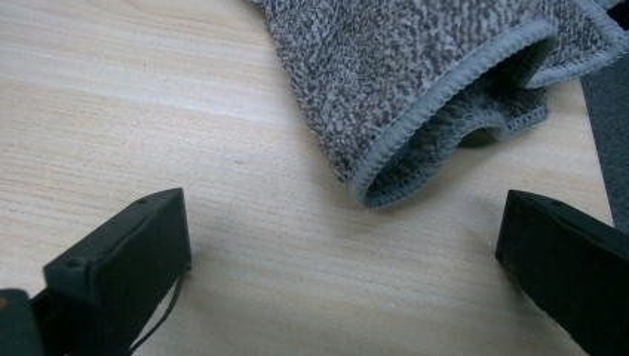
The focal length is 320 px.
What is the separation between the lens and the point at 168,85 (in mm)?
129

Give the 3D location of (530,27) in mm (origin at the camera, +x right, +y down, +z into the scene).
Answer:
(49, -34, 73)

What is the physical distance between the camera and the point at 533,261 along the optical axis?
0.075 metres

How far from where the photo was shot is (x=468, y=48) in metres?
0.074

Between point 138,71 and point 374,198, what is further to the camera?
point 138,71

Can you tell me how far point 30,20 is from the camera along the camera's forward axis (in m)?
0.146

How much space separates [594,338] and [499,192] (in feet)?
0.178

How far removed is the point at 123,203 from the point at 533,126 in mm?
148

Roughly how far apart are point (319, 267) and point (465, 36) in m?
0.073

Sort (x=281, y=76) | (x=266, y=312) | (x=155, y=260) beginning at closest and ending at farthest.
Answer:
(x=155, y=260) → (x=266, y=312) → (x=281, y=76)

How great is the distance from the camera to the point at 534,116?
0.108 meters

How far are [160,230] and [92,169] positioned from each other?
6.3cm

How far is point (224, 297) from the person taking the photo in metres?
0.093

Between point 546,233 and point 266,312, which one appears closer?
point 546,233

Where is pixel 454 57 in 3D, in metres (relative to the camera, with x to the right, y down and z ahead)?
(0.033, -0.028, 0.074)

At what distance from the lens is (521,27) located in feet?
0.240

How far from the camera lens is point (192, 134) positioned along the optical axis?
0.389ft

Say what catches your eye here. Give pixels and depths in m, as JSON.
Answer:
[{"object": "grey cloth", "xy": [414, 89], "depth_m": 0.077}]
